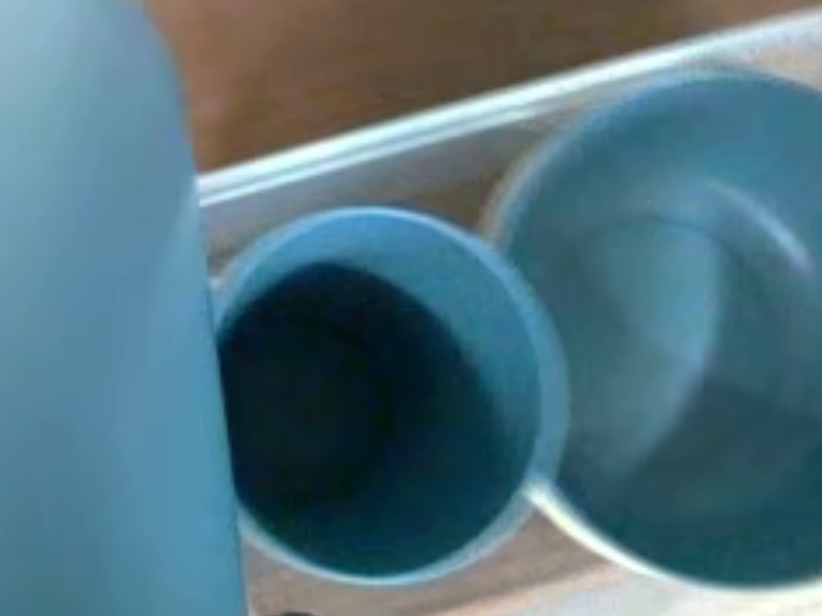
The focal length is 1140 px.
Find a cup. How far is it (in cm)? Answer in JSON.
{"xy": [725, 232], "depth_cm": 43.6}
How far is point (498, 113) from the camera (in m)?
0.36
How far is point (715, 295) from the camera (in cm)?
43.5
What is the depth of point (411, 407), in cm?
41.5
